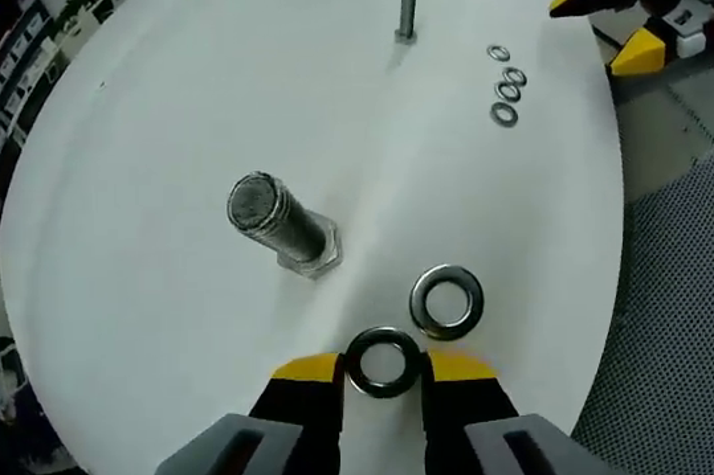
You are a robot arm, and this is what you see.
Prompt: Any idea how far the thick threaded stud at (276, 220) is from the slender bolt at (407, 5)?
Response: approximately 171 mm

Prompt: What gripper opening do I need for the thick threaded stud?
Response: approximately 18 mm

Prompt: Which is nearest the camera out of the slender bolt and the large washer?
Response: the large washer

